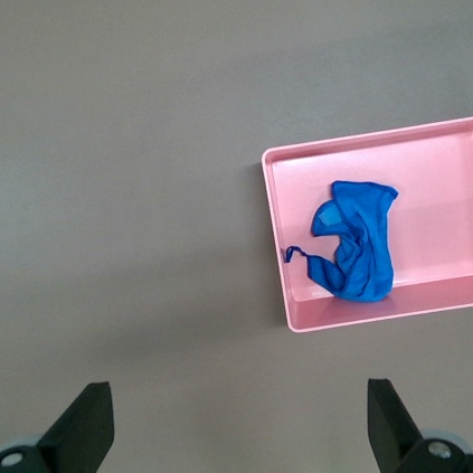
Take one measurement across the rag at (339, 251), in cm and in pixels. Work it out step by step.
Real size ≈ 16.9 cm
Edge pixels: (338, 297), (343, 181)
Size in the image = √((343 − 338)² + (297 − 181)²) = 116 px
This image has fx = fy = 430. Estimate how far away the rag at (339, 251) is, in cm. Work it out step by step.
Distance = focal length × real size / size in the image = 430 × 16.9 / 116 = 62.6 cm
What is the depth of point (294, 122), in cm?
63.0
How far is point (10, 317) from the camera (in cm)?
67.8
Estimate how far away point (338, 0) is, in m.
0.605
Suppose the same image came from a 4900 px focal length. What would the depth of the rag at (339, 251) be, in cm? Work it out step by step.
Distance = focal length × real size / size in the image = 4900 × 16.9 / 116 = 713.9 cm
